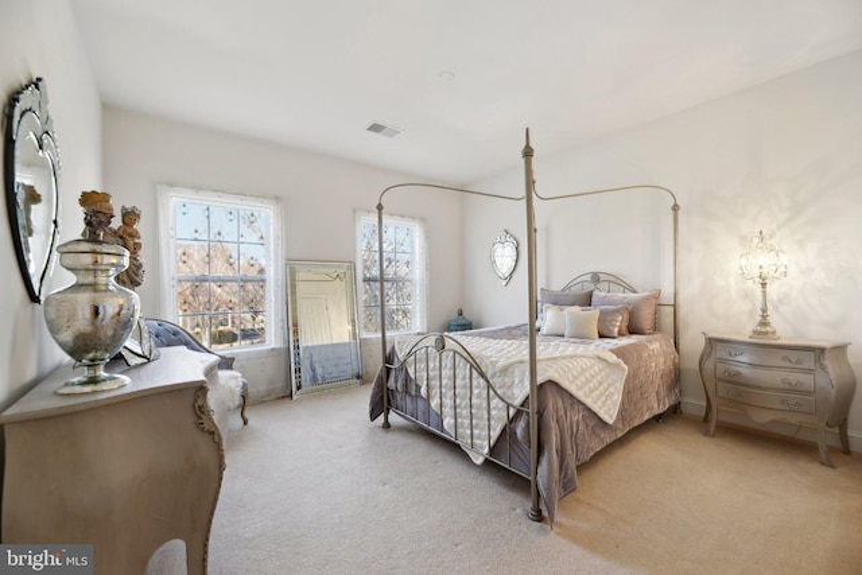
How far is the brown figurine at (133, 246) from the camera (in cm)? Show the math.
Endpoints: (128, 206), (132, 289)
Actual span ≈ 39.0 cm
Span in the image = √((132 − 128)² + (289 − 206)²) = 83 px
Focal length ≈ 350 px
Distance = focal length × actual span / span in the image = 350 × 39.0 / 83 = 164.5 cm
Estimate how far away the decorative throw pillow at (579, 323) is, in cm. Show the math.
Endpoints: (565, 322), (598, 322)
Actual span ≈ 28.5 cm
Span in the image = 598 − 565 = 33 px
Distance = focal length × actual span / span in the image = 350 × 28.5 / 33 = 302.3 cm
